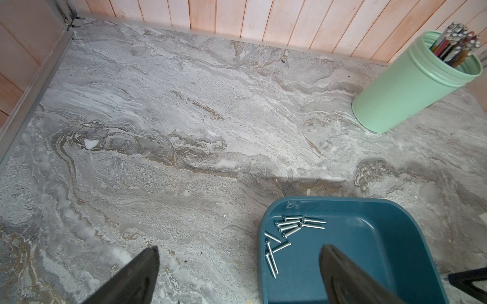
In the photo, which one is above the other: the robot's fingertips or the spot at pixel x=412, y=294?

the robot's fingertips

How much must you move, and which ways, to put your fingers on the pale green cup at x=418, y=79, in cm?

right 30.3, up 6.5 and forward 24.9

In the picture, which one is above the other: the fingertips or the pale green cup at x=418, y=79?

the pale green cup at x=418, y=79

